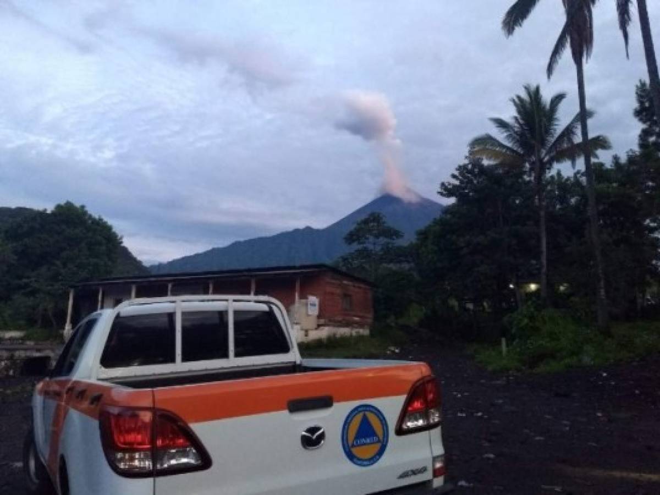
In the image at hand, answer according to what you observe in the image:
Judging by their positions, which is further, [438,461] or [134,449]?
[438,461]

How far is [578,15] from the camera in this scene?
2095 cm

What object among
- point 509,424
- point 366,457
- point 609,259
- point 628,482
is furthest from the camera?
point 609,259

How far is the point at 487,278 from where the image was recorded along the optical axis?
98.8 ft

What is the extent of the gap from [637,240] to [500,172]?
775 centimetres

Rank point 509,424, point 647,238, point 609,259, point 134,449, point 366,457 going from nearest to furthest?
point 134,449 < point 366,457 < point 509,424 < point 609,259 < point 647,238

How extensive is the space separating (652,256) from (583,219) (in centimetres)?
382

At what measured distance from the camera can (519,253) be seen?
99.6ft

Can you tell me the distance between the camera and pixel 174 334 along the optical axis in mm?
4285

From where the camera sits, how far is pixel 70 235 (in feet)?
123

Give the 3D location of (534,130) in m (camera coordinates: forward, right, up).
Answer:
(27.44, 9.50, 5.46)

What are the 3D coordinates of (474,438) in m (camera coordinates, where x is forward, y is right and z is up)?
(7.93, 1.95, -2.57)

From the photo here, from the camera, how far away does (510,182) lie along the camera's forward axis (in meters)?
30.8

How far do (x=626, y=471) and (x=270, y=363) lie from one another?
13.8ft

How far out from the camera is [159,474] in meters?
2.49

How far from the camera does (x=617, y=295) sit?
26094 mm

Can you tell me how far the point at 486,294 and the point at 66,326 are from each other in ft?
71.2

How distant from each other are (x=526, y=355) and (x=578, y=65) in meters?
11.0

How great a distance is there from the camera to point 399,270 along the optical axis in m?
36.2

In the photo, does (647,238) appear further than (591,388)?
Yes

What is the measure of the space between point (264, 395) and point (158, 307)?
1841mm

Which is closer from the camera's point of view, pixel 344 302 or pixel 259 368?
pixel 259 368

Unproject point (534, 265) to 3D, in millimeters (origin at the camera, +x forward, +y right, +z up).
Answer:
(30891, 10696, -936)
